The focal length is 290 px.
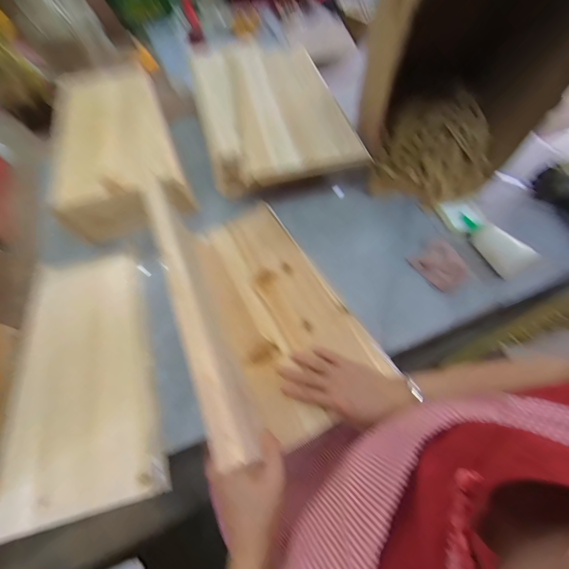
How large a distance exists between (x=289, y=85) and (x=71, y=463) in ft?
2.674

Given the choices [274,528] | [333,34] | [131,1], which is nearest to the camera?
[274,528]

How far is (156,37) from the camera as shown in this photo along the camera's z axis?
36.82 inches

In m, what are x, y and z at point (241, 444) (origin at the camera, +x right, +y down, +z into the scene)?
(-0.036, 0.131, 0.236)

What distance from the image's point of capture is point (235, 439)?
236 mm

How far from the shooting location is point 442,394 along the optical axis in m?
0.384

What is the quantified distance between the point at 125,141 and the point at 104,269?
0.285 meters

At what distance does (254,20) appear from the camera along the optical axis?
946 millimetres

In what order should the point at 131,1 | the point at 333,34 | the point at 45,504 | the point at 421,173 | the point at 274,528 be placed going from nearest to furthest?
the point at 274,528 → the point at 45,504 → the point at 421,173 → the point at 333,34 → the point at 131,1

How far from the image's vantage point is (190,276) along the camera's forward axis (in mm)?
353

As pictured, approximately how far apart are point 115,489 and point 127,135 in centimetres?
66.7

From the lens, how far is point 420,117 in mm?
622

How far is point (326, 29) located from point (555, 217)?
83.2 centimetres

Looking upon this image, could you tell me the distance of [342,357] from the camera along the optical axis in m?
0.470

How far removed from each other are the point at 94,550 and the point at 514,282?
133.6 cm

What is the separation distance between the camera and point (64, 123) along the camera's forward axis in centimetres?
67.2

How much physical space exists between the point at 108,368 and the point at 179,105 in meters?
0.766

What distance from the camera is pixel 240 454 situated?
0.230m

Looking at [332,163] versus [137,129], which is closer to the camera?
[332,163]

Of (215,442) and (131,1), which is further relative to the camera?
(131,1)

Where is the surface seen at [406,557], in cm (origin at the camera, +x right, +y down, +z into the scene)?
(7.4, 16.7, 17.5)

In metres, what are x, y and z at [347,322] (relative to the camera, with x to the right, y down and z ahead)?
(0.110, 0.066, 0.508)

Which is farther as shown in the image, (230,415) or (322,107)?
(322,107)
